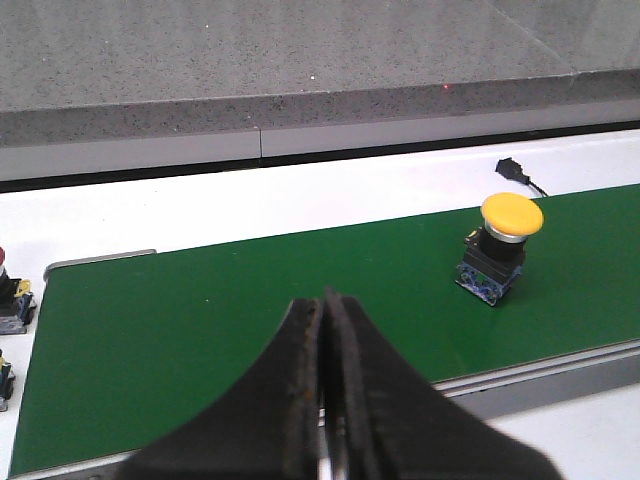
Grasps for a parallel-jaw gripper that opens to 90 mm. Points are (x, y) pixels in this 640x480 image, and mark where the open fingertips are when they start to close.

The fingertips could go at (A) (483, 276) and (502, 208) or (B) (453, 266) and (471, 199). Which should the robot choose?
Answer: A

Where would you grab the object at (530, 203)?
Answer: [[456, 226], [545, 258]]

